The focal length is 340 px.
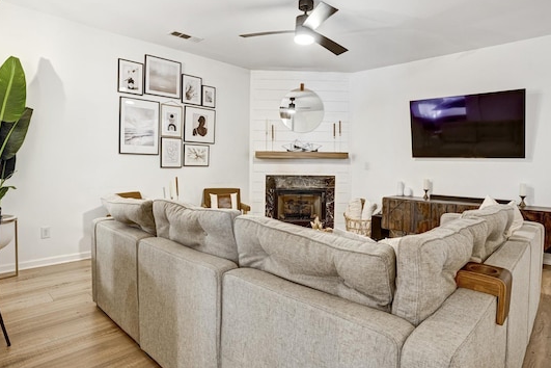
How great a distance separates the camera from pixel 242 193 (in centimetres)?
564

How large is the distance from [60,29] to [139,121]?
1.22m

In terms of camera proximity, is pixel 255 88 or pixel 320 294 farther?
pixel 255 88

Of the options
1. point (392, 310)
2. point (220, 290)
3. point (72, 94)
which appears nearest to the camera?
point (392, 310)

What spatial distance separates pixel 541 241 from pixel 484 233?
144cm

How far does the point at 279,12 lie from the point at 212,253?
8.78 feet

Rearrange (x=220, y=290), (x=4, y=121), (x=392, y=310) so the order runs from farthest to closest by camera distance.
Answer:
(x=4, y=121) > (x=220, y=290) > (x=392, y=310)

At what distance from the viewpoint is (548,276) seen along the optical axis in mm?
3427

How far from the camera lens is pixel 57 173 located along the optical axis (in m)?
3.75

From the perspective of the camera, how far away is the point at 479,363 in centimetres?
98

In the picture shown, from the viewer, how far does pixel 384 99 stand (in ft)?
17.0

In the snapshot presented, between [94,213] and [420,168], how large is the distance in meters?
4.33

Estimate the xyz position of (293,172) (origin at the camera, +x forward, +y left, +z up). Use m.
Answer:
(5.54, -0.30, 0.20)

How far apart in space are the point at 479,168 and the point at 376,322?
4.12 m

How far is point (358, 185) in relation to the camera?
5540 mm

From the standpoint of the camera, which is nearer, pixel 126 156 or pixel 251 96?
pixel 126 156

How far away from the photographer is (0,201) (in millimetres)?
3334

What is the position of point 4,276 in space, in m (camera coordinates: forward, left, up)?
(3.37, 2.55, -0.86)

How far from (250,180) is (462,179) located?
3170 millimetres

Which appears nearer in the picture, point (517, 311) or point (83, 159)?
point (517, 311)

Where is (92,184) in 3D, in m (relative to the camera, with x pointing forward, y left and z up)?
(4.01, 2.09, 0.00)

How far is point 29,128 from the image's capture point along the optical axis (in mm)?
3558

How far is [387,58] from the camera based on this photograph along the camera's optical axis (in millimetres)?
4742
